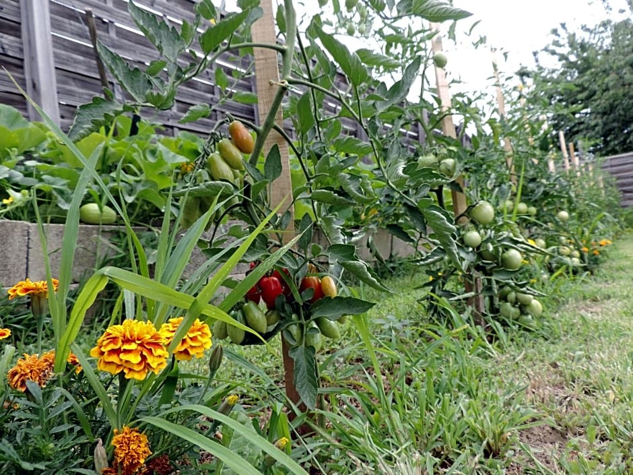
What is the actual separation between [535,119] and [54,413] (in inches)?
124

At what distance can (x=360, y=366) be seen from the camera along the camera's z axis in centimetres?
104

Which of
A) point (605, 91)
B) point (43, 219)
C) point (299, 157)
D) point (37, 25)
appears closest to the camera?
point (299, 157)

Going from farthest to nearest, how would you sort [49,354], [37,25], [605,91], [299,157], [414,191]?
1. [605,91]
2. [37,25]
3. [414,191]
4. [299,157]
5. [49,354]

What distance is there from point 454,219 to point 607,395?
0.78 metres

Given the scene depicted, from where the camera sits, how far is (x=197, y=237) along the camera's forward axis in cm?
67

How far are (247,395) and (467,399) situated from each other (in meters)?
0.53

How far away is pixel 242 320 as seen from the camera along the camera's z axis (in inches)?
31.6

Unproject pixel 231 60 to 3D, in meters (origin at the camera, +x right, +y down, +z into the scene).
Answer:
(-0.22, -0.45, 1.12)

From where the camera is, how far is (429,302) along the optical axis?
1.73 m

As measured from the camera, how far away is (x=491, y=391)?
1034 mm

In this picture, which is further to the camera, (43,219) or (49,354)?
(43,219)

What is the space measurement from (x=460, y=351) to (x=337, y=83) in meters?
2.57

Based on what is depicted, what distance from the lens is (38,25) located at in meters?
2.15

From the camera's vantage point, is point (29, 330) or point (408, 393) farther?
point (29, 330)

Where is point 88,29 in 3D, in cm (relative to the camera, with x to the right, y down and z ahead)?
(-125, -114, 243)

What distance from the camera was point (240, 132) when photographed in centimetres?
80

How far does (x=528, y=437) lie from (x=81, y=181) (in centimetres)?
98

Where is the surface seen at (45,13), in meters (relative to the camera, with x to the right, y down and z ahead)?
(-1.35, -1.12, 2.20)

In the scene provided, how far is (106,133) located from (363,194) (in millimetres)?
1797

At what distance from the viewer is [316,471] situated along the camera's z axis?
802 mm

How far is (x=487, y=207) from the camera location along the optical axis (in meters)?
1.58

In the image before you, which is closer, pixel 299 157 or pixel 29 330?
pixel 299 157
